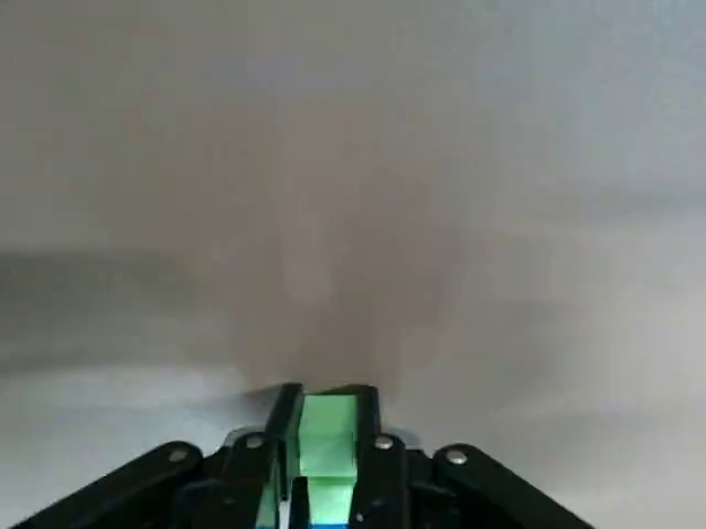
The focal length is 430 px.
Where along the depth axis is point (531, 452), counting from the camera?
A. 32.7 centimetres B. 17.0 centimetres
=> B. 17.0 centimetres
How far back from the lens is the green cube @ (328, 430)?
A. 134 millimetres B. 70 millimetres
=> A. 134 millimetres
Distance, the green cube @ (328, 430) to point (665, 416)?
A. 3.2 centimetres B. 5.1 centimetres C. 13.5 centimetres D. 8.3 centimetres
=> C. 13.5 centimetres
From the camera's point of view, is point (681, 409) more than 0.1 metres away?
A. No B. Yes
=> B. Yes
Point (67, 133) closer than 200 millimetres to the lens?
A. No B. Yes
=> B. Yes
